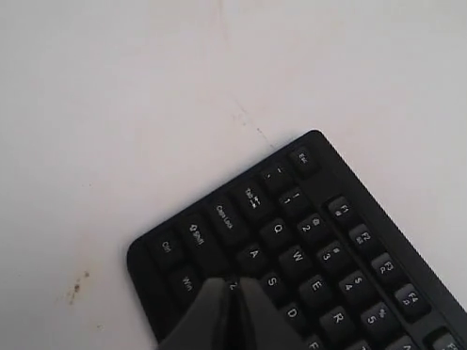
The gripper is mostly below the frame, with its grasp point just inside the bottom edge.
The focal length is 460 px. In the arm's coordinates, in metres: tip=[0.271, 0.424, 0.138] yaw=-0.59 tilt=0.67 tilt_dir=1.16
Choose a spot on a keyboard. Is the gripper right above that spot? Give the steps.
Keyboard: pixel (297, 225)
Going straight down, the gripper lands at: (256, 344)
Error right in the image ≈ 0.024 m
Error up in the image ≈ 0.063 m
Image right, in the arm's axes = (cos(yaw), sin(yaw)) = (cos(-0.59), sin(-0.59)) = (0.831, -0.556)
Image up, in the arm's axes = (-sin(yaw), cos(yaw)) = (0.556, 0.831)
Move = error right · image right + error up · image up = 0.024 · (0.831, -0.556) + 0.063 · (0.556, 0.831) = (0.055, 0.039) m
New position = tip + move = (0.271, 0.424) + (0.055, 0.039) = (0.326, 0.463) m
Length of the move = √(0.055² + 0.039²) = 0.067 m
Lined up (within 0.02 m)? 0.067 ≥ 0.02, so no
